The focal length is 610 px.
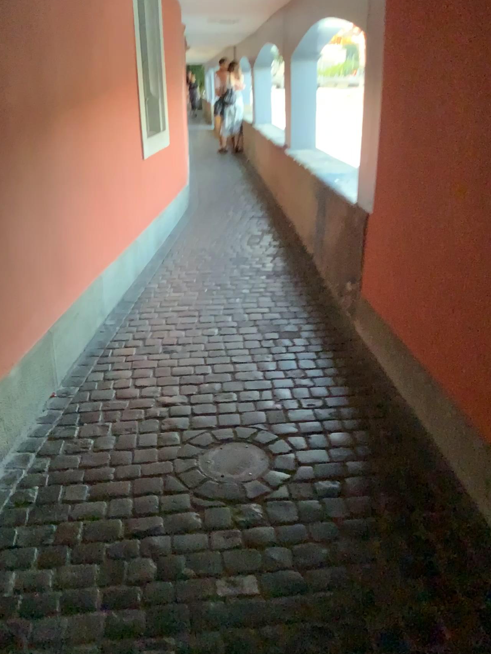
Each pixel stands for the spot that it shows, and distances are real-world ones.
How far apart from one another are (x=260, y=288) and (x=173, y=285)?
57 centimetres

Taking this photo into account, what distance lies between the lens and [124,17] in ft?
12.7

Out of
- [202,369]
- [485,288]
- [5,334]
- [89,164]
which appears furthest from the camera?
[89,164]

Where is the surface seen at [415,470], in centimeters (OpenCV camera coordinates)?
(60, 50, 216)

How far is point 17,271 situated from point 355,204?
2.13 meters

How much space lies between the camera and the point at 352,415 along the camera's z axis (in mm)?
2500

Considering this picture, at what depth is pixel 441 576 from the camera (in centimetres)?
172

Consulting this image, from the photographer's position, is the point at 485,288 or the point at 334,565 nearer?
the point at 334,565

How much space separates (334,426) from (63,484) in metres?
1.03

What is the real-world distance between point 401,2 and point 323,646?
2.37 m

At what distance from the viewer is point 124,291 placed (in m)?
3.91

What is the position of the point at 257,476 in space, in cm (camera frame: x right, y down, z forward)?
(4, 52, 215)

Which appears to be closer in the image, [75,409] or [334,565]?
[334,565]

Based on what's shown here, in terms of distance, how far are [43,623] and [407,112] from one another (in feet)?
7.27

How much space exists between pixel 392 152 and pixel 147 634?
2112 mm

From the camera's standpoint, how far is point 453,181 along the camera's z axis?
2072mm

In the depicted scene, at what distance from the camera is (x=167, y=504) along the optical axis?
201cm

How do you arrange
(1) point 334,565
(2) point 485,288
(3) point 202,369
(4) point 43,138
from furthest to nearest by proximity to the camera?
(3) point 202,369 → (4) point 43,138 → (2) point 485,288 → (1) point 334,565

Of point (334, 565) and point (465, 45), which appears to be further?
point (465, 45)

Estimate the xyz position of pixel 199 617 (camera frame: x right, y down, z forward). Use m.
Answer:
(-0.12, 0.75, 1.61)

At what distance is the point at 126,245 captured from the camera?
404 centimetres

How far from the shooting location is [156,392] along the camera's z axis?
2.71 meters

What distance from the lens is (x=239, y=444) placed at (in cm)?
233
